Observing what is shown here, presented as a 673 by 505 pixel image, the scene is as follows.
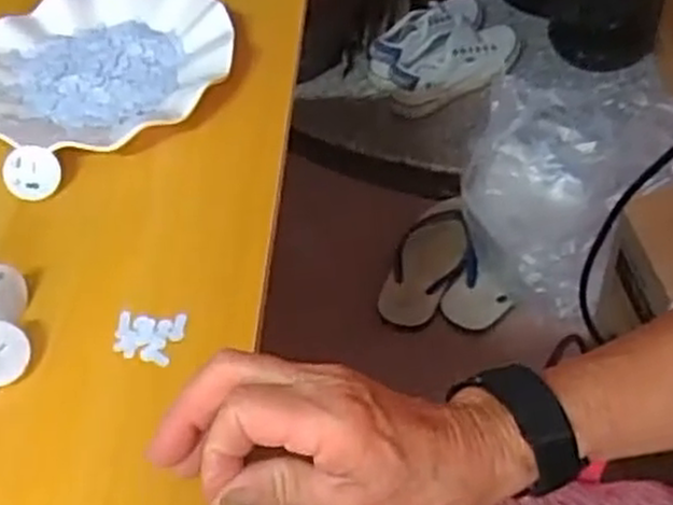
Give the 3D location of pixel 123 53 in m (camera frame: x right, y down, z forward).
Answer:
(-0.153, -0.142, 0.589)

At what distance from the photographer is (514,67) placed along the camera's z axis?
1289 millimetres

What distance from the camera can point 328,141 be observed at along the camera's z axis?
4.049ft

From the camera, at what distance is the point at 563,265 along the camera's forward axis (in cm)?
99.4

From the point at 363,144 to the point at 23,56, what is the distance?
69.2 centimetres

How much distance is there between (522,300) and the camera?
1.056 metres

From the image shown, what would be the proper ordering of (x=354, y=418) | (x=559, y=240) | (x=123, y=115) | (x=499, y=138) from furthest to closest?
(x=499, y=138)
(x=559, y=240)
(x=123, y=115)
(x=354, y=418)

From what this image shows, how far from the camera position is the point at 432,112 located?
1264 mm

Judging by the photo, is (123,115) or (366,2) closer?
(123,115)

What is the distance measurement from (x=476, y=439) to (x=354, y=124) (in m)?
0.941

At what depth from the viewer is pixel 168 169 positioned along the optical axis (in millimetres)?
553

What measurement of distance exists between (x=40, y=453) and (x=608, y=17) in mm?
1079

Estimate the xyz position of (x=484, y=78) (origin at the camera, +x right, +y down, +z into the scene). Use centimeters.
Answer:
(22.4, -26.5, 125.5)

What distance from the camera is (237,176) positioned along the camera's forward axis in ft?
1.914

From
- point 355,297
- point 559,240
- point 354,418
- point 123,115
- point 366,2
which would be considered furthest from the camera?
point 355,297

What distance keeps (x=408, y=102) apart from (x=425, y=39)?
0.342ft

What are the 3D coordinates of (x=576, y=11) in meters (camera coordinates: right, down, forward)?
(0.356, -0.358, 1.226)

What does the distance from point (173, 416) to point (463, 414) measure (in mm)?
127

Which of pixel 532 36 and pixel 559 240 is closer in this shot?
pixel 559 240

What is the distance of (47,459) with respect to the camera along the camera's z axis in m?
0.412

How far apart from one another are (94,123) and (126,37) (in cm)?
8.8

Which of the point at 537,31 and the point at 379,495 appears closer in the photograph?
the point at 379,495

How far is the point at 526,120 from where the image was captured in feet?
3.624
